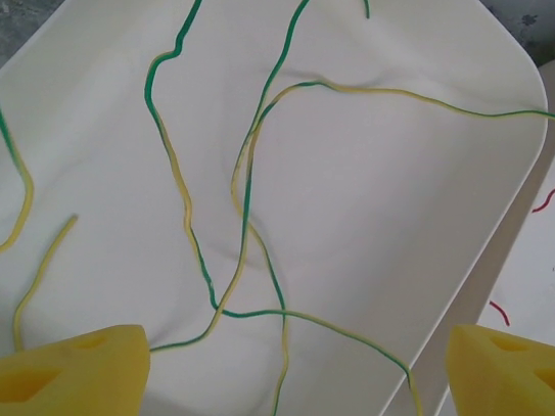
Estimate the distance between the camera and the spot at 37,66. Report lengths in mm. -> It's 188 mm away.
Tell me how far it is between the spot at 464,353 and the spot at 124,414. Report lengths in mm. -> I'd say 73 mm.
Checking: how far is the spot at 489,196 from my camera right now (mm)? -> It's about 257 mm away.
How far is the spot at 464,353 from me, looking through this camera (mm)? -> I'd say 85 mm.
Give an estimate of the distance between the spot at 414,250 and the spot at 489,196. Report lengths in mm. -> Around 61 mm.
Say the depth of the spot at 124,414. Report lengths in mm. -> 85 mm.
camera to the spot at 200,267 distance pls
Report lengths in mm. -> I'd estimate 269 mm.
